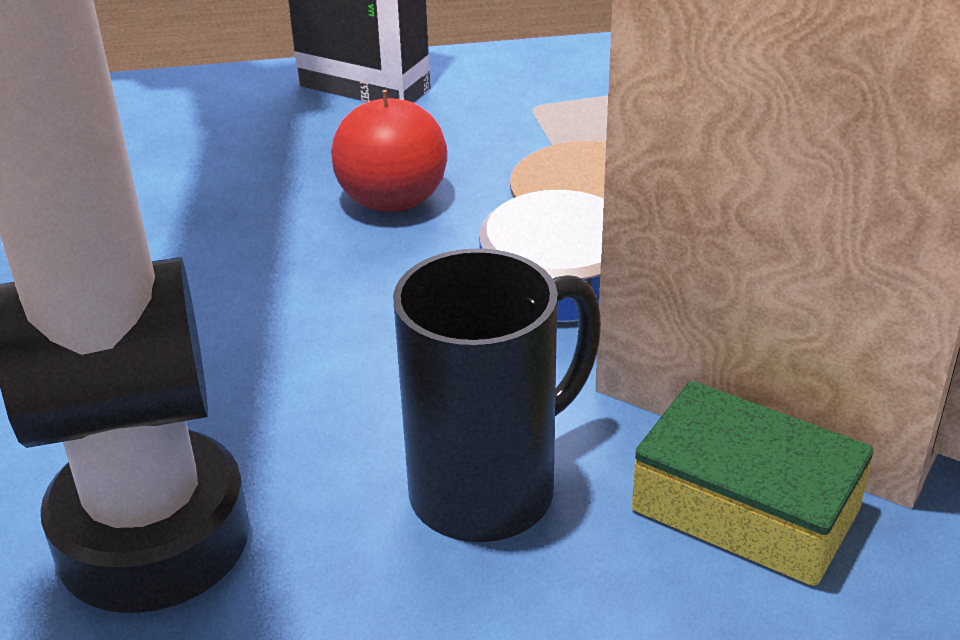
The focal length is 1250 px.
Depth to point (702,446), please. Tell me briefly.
Roughly 0.525 metres from the viewpoint.
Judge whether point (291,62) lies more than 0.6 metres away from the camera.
yes
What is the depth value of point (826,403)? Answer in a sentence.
It's 0.538 metres away.
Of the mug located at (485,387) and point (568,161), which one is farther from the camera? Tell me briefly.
Point (568,161).
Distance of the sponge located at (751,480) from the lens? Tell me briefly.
Approximately 0.508 metres.
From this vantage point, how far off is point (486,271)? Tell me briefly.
0.524 metres.
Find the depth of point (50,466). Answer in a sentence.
Point (50,466) sits about 0.578 metres away.
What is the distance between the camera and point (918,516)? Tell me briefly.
Somewhere near 0.540 metres.
